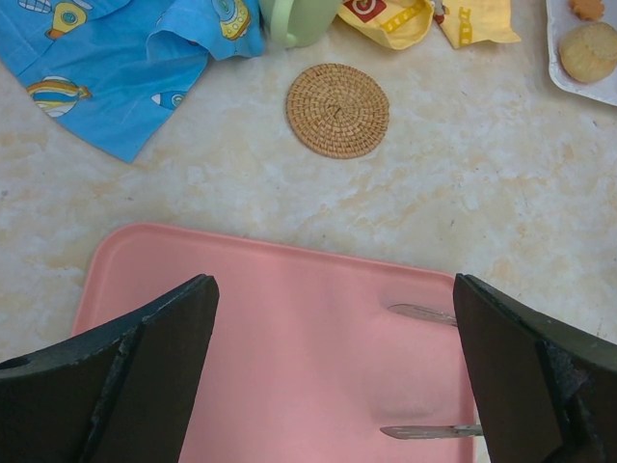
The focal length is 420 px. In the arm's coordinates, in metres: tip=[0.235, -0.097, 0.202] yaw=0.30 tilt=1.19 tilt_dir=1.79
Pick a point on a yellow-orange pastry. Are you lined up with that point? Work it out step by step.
Yellow-orange pastry: at (592, 45)
Spot straight below the gripper: (287, 330)
Gap right in the picture: about 0.303 m
Gap up in the picture: about 0.290 m
Picture right, in the arm's axes = (cos(yaw), sin(yaw)) = (cos(0.30), sin(0.30)) = (0.955, 0.296)
Picture up, in the arm's axes = (-sin(yaw), cos(yaw)) = (-0.296, 0.955)
Move = gap right * picture right + gap up * picture up = 0.303 * (0.955, 0.296) + 0.290 * (-0.296, 0.955) = (0.204, 0.367) m
Goal = tip + move = (0.235, -0.097) + (0.204, 0.367) = (0.439, 0.270) m
Distance to move = sqrt(0.204^2 + 0.367^2) = 0.420 m
Lined up (within 0.02 m)? 0.420 >= 0.02, so no
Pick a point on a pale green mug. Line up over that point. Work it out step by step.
Pale green mug: at (300, 19)
Spot straight below the gripper: (287, 330)
Gap right in the picture: about -0.003 m
Gap up in the picture: about 0.258 m
Picture right, in the arm's axes = (cos(yaw), sin(yaw)) = (cos(0.30), sin(0.30)) = (0.955, 0.296)
Picture up, in the arm's axes = (-sin(yaw), cos(yaw)) = (-0.296, 0.955)
Move = gap right * picture right + gap up * picture up = -0.003 * (0.955, 0.296) + 0.258 * (-0.296, 0.955) = (-0.079, 0.246) m
Goal = tip + move = (0.235, -0.097) + (-0.079, 0.246) = (0.156, 0.149) m
Distance to move = sqrt((-0.079)^2 + 0.246^2) = 0.258 m
Lined up already (within 0.02 m)? 0.258 >= 0.02, so no
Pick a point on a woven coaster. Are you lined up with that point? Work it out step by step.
Woven coaster: at (336, 98)
Spot straight below the gripper: (287, 330)
Gap right in the picture: about 0.038 m
Gap up in the picture: about 0.212 m
Picture right, in the arm's axes = (cos(yaw), sin(yaw)) = (cos(0.30), sin(0.30)) = (0.955, 0.296)
Picture up, in the arm's axes = (-sin(yaw), cos(yaw)) = (-0.296, 0.955)
Move = gap right * picture right + gap up * picture up = 0.038 * (0.955, 0.296) + 0.212 * (-0.296, 0.955) = (-0.026, 0.214) m
Goal = tip + move = (0.235, -0.097) + (-0.026, 0.214) = (0.209, 0.117) m
Distance to move = sqrt((-0.026)^2 + 0.214^2) = 0.216 m
Lined up (within 0.02 m)? 0.216 >= 0.02, so no
